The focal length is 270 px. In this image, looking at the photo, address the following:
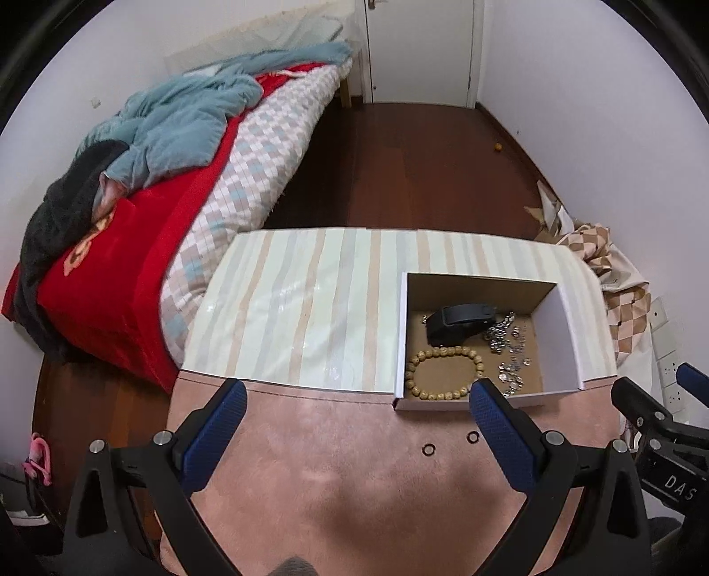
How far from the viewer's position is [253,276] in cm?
34.4

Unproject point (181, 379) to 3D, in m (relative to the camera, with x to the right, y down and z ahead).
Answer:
(-0.215, 0.096, 0.273)

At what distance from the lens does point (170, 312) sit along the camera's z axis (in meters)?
0.305

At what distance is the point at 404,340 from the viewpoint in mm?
213

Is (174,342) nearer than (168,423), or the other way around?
(168,423)

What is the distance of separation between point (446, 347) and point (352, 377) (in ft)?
0.339

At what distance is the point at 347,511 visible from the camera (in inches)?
7.83

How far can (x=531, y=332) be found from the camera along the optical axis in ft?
0.896

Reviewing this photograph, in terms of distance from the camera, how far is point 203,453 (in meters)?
0.067

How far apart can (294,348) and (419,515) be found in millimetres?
217

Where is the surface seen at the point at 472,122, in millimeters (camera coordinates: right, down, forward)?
(820, -1272, 1500)

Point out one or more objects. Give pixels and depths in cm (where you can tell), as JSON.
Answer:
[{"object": "open cardboard box", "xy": [563, 324], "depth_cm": 21.3}, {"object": "black watch", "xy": [461, 324], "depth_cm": 24.3}, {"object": "wooden bead bracelet", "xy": [443, 372]}, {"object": "pink mat", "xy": [355, 488], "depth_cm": 21.1}]

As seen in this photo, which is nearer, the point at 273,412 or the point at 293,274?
the point at 273,412

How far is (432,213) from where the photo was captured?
0.998 metres

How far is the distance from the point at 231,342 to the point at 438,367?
0.236m

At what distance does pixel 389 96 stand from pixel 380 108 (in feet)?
0.657

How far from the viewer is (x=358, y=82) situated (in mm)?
1568

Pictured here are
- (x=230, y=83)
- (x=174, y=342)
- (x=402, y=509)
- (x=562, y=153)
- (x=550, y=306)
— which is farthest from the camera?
(x=562, y=153)
